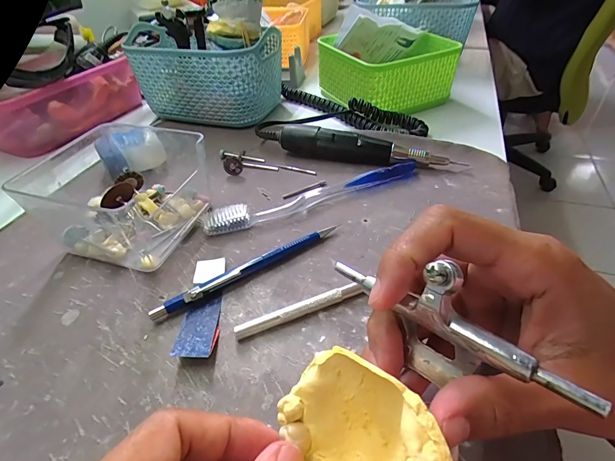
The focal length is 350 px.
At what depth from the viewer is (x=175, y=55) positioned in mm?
352

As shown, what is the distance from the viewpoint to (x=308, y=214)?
0.281 meters

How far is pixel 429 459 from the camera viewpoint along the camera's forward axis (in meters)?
0.101

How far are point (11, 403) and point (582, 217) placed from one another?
1.870m

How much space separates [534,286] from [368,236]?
13.6 cm

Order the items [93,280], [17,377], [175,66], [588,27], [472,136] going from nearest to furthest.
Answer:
[17,377], [93,280], [175,66], [472,136], [588,27]

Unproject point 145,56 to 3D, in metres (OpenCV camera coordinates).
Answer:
(-0.170, -0.183, 0.365)

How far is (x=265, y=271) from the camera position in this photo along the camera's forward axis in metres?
0.235

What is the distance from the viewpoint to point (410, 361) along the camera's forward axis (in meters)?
0.144

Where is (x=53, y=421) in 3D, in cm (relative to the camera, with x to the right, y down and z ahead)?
(-12.5, 9.5, 17.0)

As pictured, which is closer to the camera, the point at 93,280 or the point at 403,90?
the point at 93,280

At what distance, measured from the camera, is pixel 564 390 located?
9.9 cm

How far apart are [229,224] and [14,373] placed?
150 mm

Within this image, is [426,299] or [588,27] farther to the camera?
[588,27]

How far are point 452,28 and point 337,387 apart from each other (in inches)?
20.83

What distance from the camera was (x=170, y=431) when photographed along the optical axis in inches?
4.32

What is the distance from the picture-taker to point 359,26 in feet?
1.351

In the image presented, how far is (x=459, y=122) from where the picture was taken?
0.403 meters

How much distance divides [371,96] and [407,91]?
0.140 ft

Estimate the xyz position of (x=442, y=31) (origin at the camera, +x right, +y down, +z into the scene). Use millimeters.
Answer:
(196, -289, 502)

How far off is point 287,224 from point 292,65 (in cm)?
29.4

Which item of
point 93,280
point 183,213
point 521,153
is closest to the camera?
point 93,280
